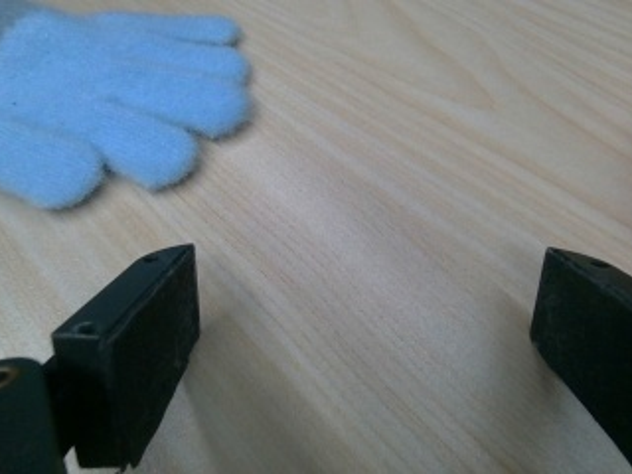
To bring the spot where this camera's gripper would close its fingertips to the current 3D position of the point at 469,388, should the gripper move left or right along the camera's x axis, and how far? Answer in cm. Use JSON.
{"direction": "right", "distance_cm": 2.4}

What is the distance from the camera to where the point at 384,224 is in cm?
11.7

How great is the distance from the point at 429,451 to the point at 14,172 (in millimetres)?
127

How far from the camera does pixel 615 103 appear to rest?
0.453ft

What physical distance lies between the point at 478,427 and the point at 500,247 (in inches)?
1.81

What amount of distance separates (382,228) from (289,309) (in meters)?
0.034

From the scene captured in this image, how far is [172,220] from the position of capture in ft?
0.389

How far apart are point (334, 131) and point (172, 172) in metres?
0.050

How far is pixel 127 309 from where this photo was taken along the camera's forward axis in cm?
6.4

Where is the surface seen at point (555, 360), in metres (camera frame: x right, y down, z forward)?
(0.049, 0.025, 0.086)

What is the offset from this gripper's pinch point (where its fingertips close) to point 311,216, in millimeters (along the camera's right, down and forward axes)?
(-12, -12, 7)

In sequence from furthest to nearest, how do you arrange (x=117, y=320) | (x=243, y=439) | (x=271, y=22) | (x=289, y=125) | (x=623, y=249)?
1. (x=271, y=22)
2. (x=289, y=125)
3. (x=623, y=249)
4. (x=243, y=439)
5. (x=117, y=320)

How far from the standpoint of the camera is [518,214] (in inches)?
4.66

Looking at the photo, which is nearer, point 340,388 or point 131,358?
point 131,358

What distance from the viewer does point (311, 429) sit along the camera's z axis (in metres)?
0.093

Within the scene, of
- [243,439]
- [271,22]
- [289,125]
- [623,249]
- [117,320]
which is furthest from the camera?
[271,22]

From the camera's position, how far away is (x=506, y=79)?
144 millimetres

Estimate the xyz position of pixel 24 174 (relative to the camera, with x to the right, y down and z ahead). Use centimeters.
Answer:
(-8.0, -1.7, 11.8)

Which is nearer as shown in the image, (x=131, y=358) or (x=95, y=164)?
(x=131, y=358)

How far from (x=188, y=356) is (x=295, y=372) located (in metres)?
0.024

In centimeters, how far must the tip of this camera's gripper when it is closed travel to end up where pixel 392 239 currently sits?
1.2

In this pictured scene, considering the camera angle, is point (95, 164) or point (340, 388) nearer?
point (340, 388)

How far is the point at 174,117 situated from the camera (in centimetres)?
13.0

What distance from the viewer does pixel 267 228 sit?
0.117m

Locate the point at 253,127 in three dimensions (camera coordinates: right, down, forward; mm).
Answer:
(-19, -34, 135)

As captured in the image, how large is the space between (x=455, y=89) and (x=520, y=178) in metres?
0.039

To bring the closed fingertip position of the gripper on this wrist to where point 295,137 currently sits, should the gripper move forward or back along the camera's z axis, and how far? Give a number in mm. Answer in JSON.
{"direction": "forward", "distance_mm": 21}
